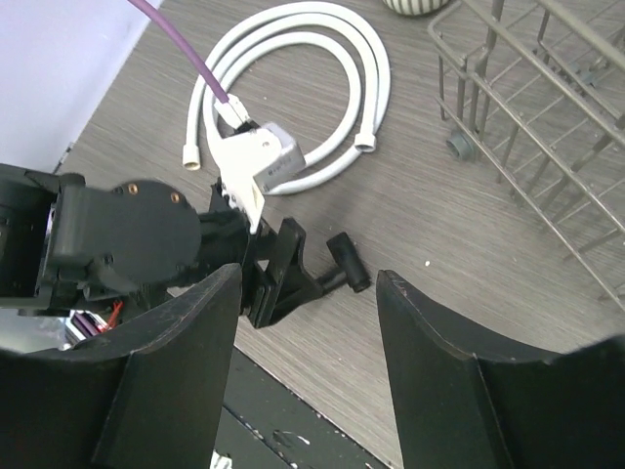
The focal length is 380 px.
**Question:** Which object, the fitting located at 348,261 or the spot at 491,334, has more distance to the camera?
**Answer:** The fitting located at 348,261.

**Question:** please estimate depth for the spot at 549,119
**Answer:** 38.6 centimetres.

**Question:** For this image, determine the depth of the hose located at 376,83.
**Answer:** 44.2 centimetres.

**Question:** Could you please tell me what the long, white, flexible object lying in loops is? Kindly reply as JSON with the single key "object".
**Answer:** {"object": "hose"}

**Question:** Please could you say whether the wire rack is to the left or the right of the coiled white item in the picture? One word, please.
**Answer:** Right

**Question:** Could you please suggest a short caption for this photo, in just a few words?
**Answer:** Robot gripper above a wood-look surface

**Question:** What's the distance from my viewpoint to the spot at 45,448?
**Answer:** 4.8 centimetres.

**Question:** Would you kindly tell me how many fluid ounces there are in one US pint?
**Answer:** There are 16 US fluid ounces in one US pint.

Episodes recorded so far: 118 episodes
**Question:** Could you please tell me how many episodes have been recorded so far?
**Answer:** 118 episodes

